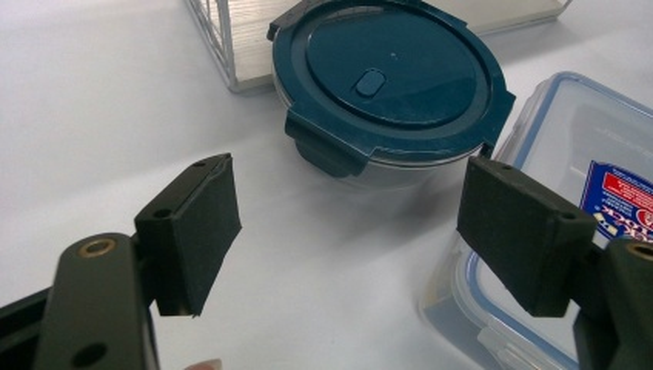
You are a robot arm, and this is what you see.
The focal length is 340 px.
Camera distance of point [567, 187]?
approx. 176 mm
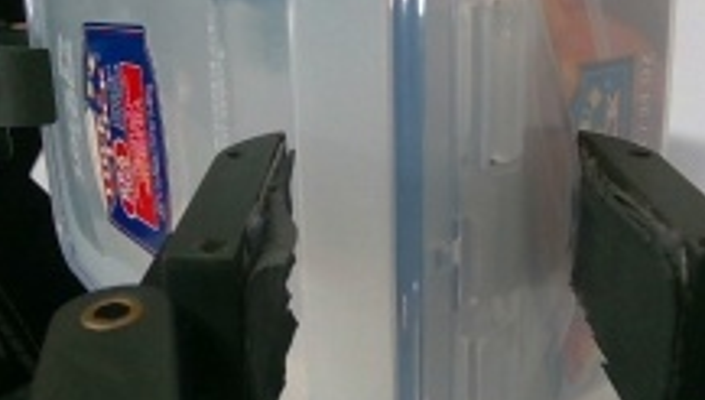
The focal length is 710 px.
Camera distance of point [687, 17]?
approx. 202 mm
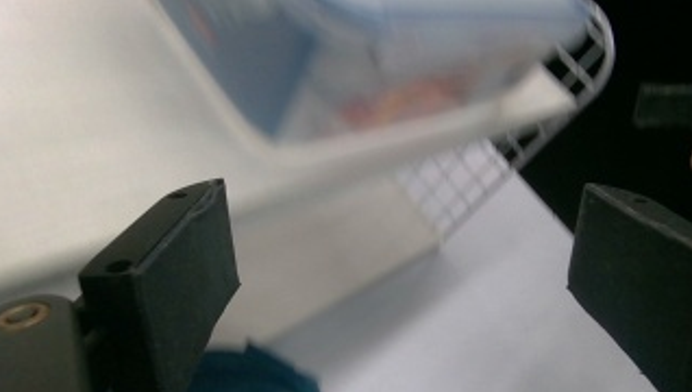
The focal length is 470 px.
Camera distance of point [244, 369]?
approx. 259 mm
